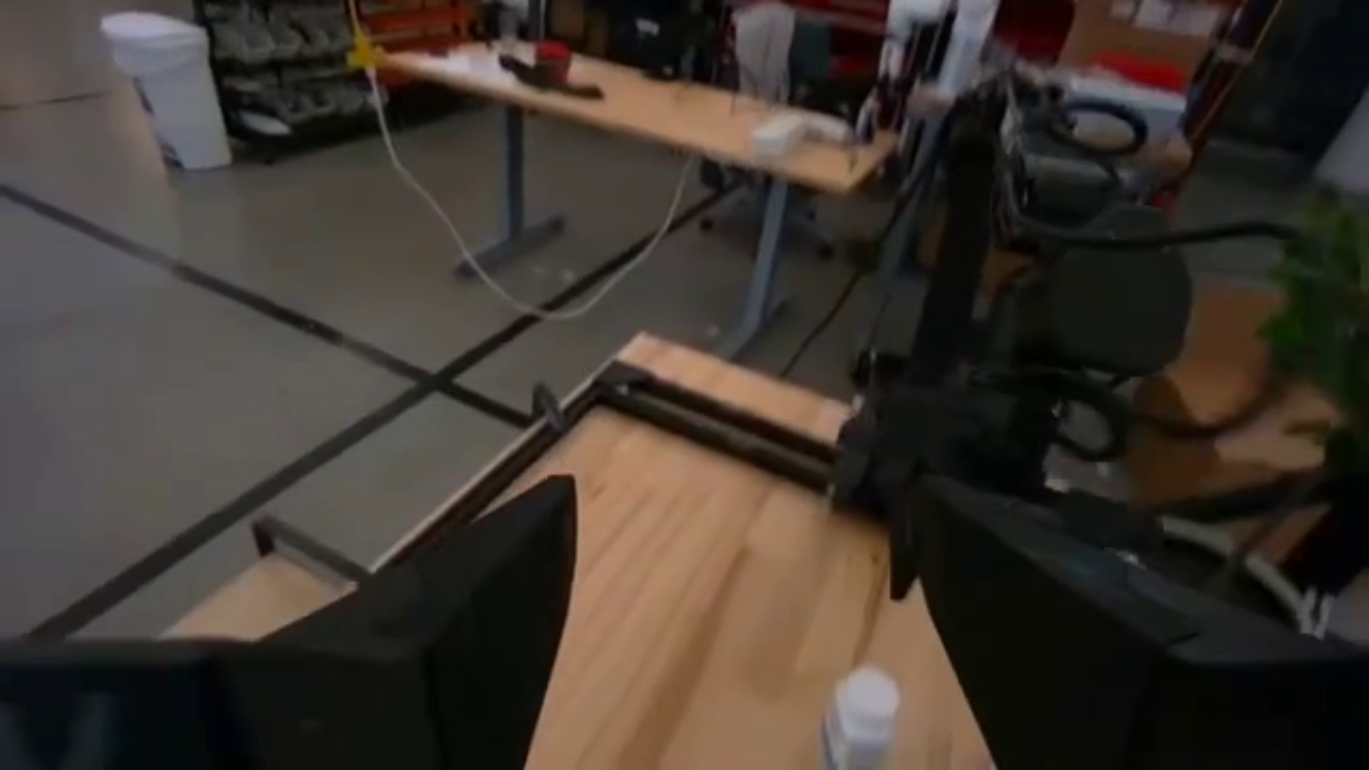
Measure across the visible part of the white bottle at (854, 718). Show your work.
Real span ≈ 4.7 cm
Opposite edges: (827, 713), (893, 726)
Span in pixels = √((893 − 827)² + (726 − 713)²) = 67 px
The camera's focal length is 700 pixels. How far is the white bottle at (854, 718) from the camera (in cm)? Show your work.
Distance = focal length × real span ÷ span in pixels = 700 × 4.7 ÷ 67 = 49.1 cm
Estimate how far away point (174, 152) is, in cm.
324.3
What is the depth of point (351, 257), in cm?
285.7
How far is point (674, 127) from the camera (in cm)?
224.3
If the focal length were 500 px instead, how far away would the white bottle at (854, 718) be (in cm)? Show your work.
Distance = focal length × real span ÷ span in pixels = 500 × 4.7 ÷ 67 = 35.1 cm
